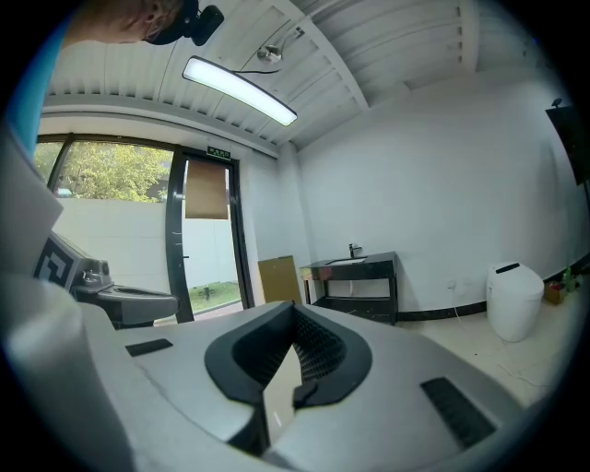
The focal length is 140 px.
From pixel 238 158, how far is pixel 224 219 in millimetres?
1110

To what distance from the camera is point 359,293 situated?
1.669 m

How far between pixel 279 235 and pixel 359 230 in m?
1.139

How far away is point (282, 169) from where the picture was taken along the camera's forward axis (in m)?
2.346

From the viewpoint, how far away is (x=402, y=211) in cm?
133.5

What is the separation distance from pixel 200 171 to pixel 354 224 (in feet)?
7.457

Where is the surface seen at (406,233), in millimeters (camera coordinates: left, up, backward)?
(-1278, -19, -1314)

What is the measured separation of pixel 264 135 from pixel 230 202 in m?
1.260

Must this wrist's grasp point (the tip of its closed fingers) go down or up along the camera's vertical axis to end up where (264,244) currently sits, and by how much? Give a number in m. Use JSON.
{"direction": "down", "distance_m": 0.122}

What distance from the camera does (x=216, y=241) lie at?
1732 mm

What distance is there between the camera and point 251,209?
6.129 ft

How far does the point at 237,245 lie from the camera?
1.934 m

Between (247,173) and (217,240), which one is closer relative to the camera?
(217,240)

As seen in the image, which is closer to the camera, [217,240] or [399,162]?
[399,162]

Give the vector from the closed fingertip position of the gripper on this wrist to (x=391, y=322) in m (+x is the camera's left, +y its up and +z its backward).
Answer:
(-0.911, -0.772, -0.877)

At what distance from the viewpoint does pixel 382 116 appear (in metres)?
1.348

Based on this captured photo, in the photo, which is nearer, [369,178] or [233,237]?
[369,178]

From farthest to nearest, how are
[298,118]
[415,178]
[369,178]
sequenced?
[298,118], [369,178], [415,178]

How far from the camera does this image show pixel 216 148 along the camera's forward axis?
5.276 ft

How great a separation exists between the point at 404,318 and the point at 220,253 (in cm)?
248.3

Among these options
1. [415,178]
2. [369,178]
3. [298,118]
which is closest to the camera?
[415,178]

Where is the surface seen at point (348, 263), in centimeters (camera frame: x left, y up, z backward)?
(-59.2, -33.3, -140.7)

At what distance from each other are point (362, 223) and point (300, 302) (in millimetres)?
1494

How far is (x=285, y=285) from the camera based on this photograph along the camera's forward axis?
1.932 m

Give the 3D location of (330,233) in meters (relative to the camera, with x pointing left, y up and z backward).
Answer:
(-0.552, -0.025, -1.977)

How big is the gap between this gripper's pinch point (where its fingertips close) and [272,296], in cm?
182.6

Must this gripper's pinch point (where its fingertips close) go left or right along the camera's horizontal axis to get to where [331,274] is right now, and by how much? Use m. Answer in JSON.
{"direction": "right", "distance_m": 0.419}
